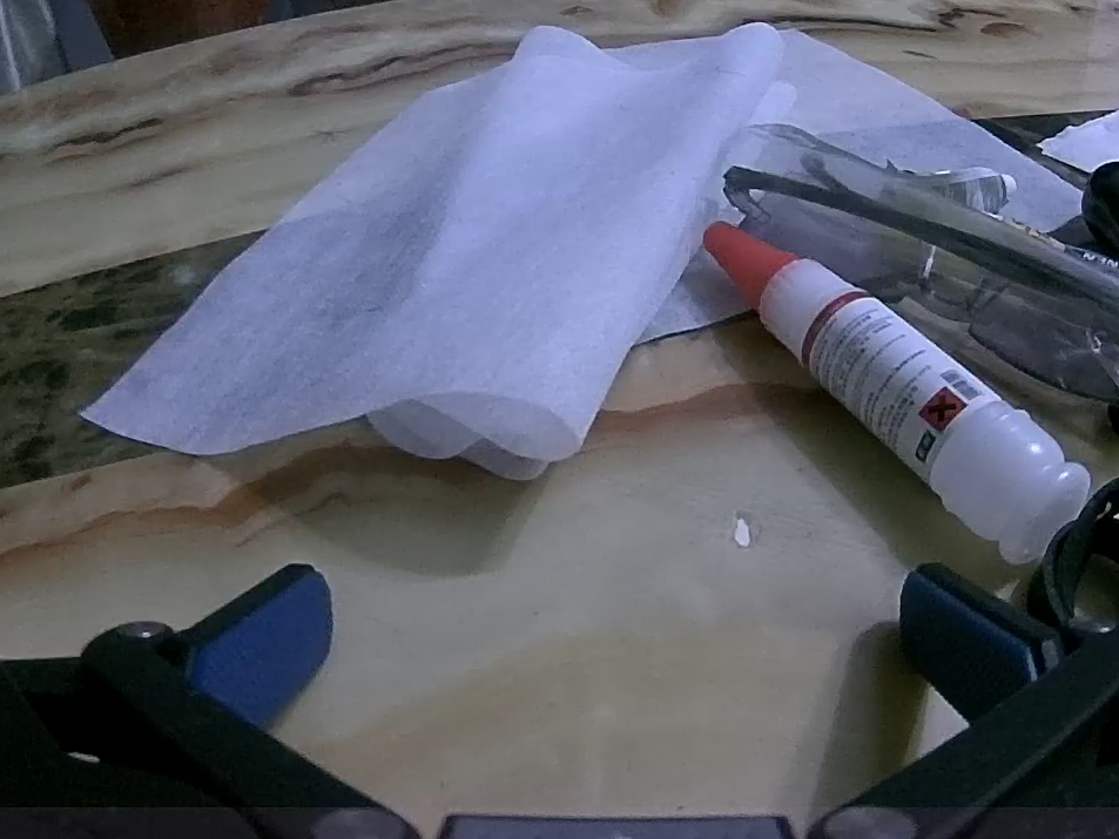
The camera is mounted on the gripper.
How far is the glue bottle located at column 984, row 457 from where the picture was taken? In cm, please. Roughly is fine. Roughly 16cm.
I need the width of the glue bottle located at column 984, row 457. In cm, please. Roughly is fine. Somewhere near 2cm.
